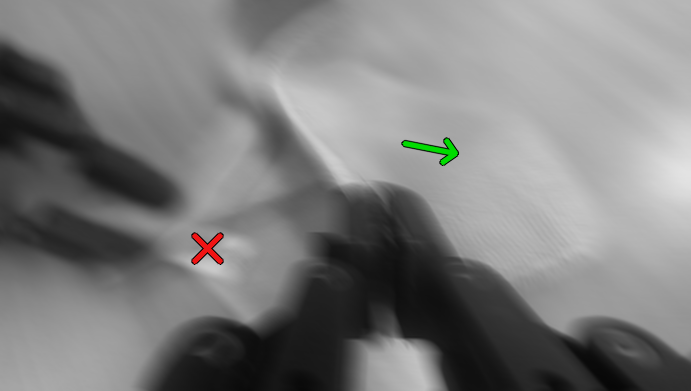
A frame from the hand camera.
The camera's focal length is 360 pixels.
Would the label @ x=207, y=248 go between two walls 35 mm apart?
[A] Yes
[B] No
A
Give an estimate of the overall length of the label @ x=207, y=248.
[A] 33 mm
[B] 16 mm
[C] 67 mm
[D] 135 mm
A
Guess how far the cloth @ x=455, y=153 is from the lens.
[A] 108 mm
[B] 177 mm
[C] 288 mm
B
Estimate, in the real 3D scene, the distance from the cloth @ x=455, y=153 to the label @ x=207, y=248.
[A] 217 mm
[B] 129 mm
B
